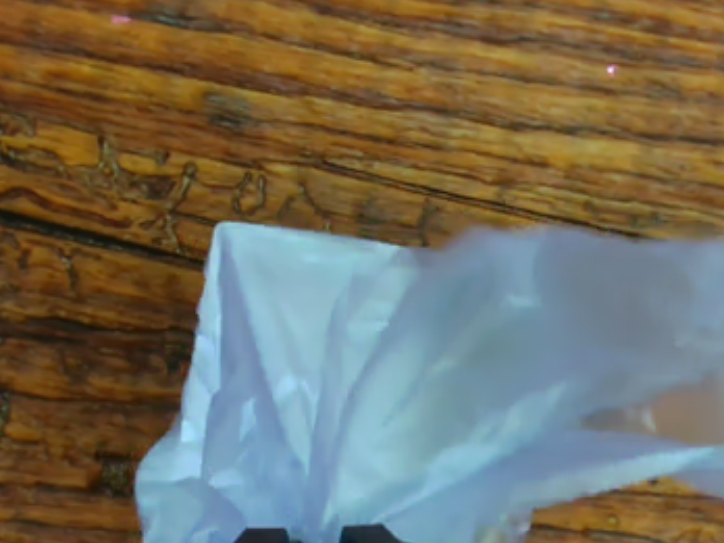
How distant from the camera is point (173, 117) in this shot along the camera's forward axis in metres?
0.532

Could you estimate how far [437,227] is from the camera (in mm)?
544

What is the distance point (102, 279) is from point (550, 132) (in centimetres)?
27.0

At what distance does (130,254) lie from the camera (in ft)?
1.741

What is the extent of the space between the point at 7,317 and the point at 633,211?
0.365 meters

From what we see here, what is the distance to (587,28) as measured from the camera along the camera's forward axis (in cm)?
55.1

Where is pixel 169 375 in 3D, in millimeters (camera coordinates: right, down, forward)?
(-111, 60, 534)

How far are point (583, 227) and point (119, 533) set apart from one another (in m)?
0.321

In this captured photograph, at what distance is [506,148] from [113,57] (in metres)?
0.229

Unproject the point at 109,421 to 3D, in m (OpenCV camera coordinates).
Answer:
(-0.145, 0.086, 0.531)

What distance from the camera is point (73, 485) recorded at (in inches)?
20.87

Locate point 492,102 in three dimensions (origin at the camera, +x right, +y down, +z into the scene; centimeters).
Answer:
(7.4, -9.7, 54.7)

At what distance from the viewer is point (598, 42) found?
55.2 centimetres

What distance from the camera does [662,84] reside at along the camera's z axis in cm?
55.5

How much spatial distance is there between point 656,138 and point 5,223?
37.6 cm

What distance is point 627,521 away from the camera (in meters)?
0.558

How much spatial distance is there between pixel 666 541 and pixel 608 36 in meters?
0.297

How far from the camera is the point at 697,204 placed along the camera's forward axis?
559 mm
